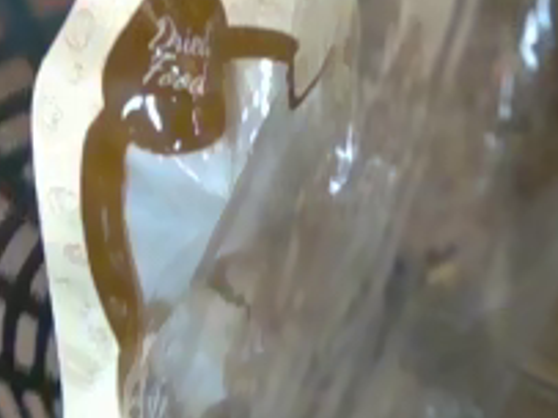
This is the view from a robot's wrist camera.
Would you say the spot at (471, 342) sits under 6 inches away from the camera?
Yep

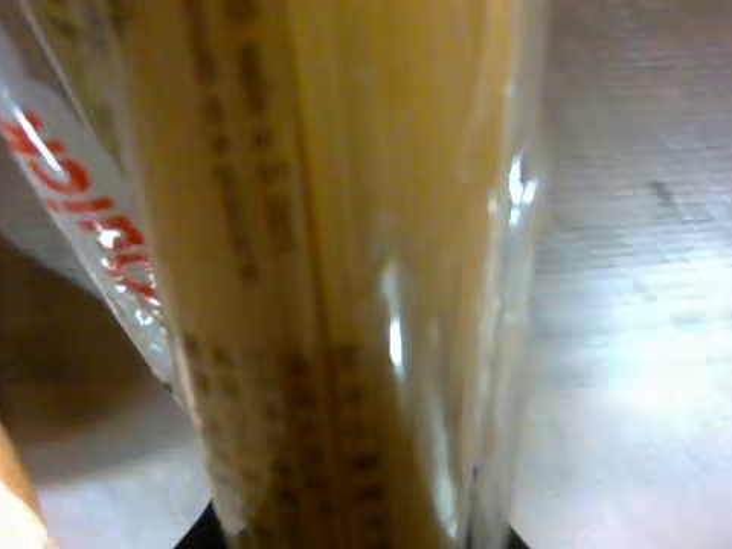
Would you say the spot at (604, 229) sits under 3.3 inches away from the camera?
Nope

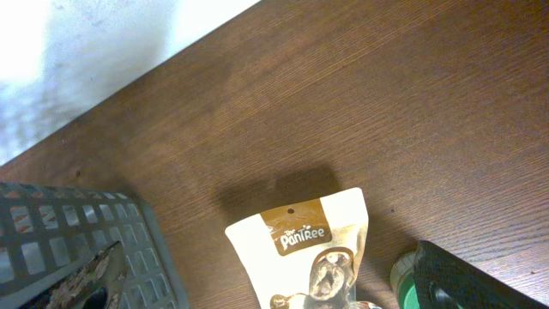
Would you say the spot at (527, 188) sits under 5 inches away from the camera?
Nope

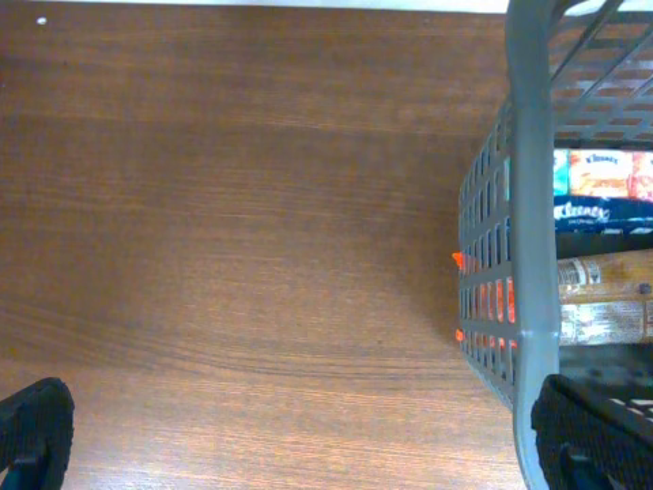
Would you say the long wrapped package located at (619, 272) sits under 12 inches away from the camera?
Nope

